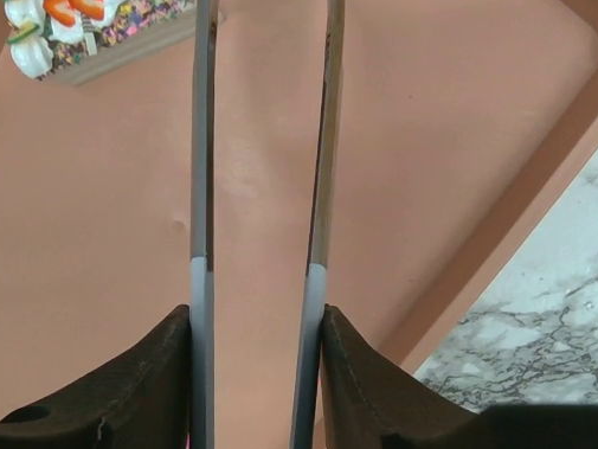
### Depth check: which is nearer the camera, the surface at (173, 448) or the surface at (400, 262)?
the surface at (173, 448)

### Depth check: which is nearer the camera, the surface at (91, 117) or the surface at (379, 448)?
the surface at (379, 448)

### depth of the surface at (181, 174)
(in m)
around 0.22 m

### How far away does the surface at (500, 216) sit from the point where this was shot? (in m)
around 0.20 m

